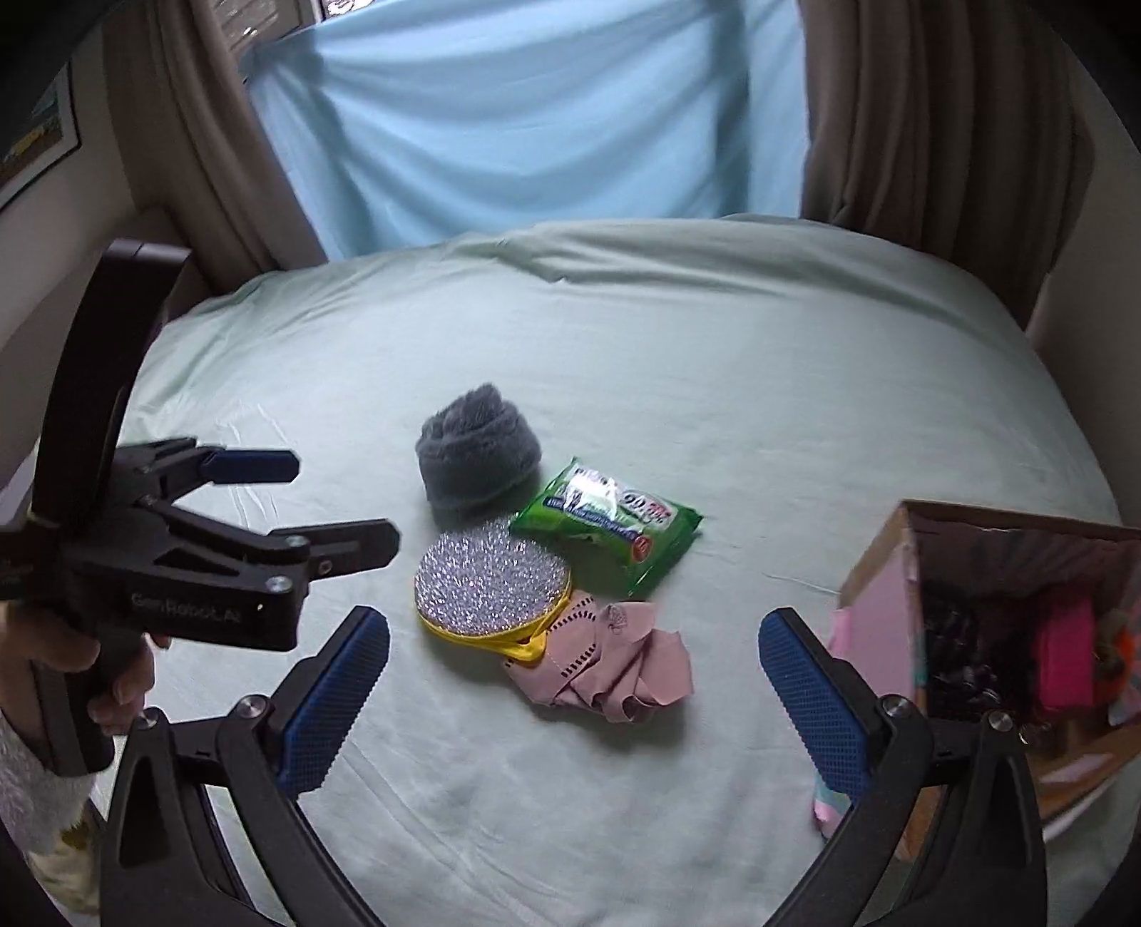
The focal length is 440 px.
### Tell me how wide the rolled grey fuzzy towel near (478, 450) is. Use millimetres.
Somewhere near 84 millimetres.

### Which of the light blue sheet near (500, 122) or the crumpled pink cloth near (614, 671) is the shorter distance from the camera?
That would be the crumpled pink cloth.

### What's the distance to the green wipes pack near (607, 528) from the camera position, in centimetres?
25.5 centimetres, roughly.

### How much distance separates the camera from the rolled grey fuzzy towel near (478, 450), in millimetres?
It's 285 millimetres away.

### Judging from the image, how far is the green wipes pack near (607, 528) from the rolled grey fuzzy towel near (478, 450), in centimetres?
Roughly 10.0 centimetres in a straight line.

